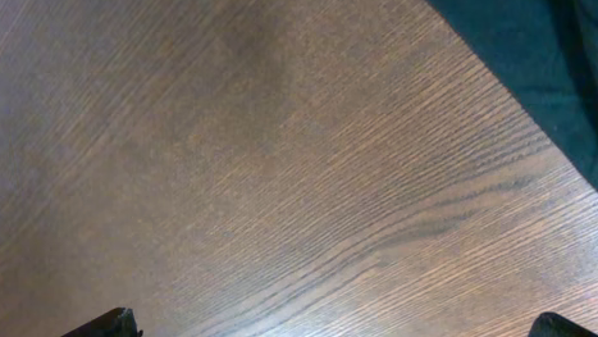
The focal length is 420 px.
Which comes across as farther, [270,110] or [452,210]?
[270,110]

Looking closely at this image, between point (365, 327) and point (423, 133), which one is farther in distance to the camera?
point (365, 327)

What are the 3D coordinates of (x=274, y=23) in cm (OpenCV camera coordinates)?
(-1.3, -8.3, 24.2)

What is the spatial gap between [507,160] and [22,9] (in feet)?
1.097

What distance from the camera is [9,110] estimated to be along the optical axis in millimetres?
338

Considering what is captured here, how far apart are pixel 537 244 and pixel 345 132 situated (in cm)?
12.5

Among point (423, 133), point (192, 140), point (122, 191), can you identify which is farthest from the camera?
point (122, 191)

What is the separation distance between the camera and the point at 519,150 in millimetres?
211

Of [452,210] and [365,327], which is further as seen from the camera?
[365,327]

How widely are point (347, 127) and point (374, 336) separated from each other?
14.2 centimetres

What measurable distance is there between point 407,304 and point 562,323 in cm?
18.8

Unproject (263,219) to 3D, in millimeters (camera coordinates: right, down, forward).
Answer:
(-23, 34, 280)

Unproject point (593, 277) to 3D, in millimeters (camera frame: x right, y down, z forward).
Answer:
(162, 60, 213)

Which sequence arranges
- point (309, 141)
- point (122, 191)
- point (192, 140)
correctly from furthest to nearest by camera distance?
point (122, 191)
point (192, 140)
point (309, 141)

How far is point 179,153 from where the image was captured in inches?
11.42

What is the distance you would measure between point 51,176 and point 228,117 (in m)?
0.170

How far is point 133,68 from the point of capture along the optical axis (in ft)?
0.936

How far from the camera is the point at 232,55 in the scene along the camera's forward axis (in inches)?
10.11

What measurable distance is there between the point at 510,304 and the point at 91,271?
32.0 centimetres

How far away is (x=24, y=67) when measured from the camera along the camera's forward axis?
0.320 meters

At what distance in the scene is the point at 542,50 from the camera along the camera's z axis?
0.194 meters

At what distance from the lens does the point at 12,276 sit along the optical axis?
396 millimetres

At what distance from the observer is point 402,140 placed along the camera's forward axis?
232 mm
